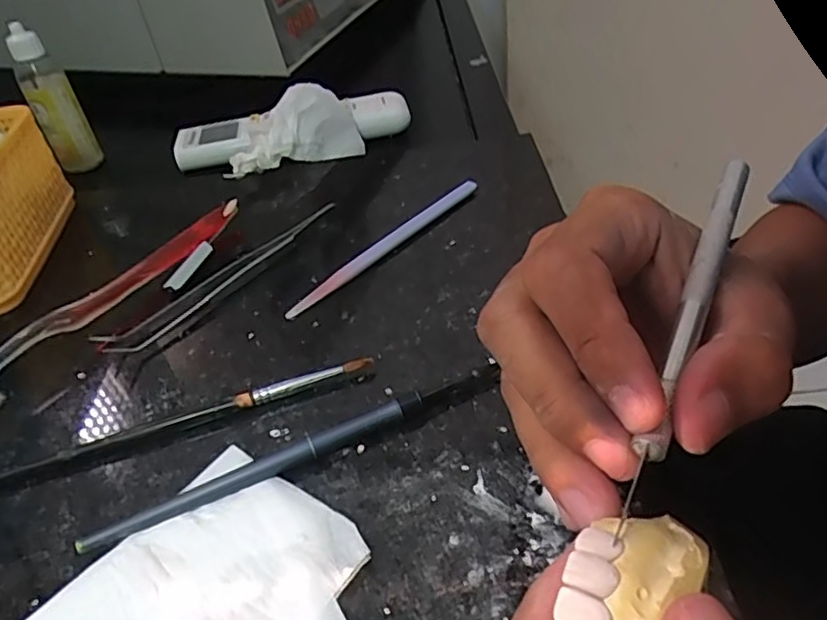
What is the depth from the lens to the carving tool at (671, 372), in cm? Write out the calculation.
Edge pixels: (735, 158), (618, 542)
Real size across the line of sight ≈ 10.8 cm
Apparent size = √((735 - 618)² + (542 - 158)²) = 401 px
Focal length ≈ 620 px
Depth = focal length × real size / apparent size = 620 × 10.8 / 401 = 16.7 cm
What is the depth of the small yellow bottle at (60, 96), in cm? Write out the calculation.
Edge pixels: (10, 20), (87, 172)
Real size across the line of sight ≈ 12.8 cm
Apparent size = √((87 - 10)² + (172 - 20)²) = 170 px
Depth = focal length × real size / apparent size = 620 × 12.8 / 170 = 46.7 cm
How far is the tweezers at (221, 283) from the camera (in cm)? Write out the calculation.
Edge pixels: (91, 342), (334, 205)
Real size across the line of sight ≈ 14.5 cm
Apparent size = √((334 - 91)² + (342 - 205)²) = 279 px
Depth = focal length × real size / apparent size = 620 × 14.5 / 279 = 32.2 cm
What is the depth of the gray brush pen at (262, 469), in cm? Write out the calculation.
Edge pixels: (74, 544), (500, 370)
Real size across the line of sight ≈ 17.3 cm
Apparent size = √((500 - 74)² + (544 - 370)²) = 460 px
Depth = focal length × real size / apparent size = 620 × 17.3 / 460 = 23.3 cm
